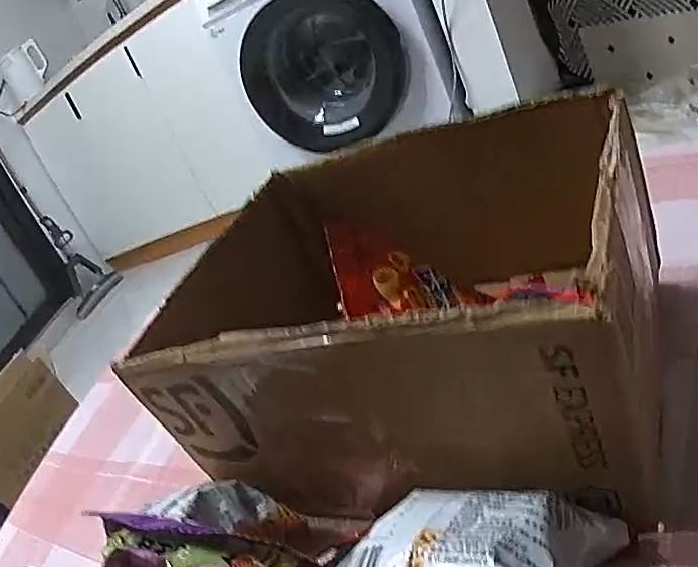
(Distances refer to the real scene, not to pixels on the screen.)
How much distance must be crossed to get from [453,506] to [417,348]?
0.046 meters

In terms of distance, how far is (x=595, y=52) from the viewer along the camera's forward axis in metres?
1.838

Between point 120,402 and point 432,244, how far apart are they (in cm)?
31.1

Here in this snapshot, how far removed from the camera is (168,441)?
408 mm

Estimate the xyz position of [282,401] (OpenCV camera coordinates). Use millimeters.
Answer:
(-24, 41, 219)

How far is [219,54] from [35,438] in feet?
3.962

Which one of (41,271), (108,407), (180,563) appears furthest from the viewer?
(41,271)

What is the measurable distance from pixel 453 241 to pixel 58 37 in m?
2.922

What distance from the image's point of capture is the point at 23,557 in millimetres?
393

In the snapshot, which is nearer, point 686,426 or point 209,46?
point 686,426

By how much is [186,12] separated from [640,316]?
2031 millimetres

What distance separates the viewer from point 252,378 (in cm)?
21.7

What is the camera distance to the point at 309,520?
0.274 metres

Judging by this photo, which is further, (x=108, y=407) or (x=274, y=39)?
(x=274, y=39)

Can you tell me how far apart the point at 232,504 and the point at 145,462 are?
0.595 ft

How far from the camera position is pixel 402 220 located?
1.139 feet

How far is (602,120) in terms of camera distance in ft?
0.872

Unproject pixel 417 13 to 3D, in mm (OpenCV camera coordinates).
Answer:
(135, -721, 1525)

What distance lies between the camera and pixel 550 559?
142 mm

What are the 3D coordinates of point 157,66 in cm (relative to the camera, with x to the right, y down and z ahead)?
(-71.5, -79.3, 205.5)

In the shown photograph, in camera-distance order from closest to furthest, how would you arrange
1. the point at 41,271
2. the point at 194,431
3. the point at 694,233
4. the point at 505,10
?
the point at 194,431 → the point at 694,233 → the point at 505,10 → the point at 41,271

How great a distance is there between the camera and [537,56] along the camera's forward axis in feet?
5.831

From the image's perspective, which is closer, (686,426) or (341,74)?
(686,426)
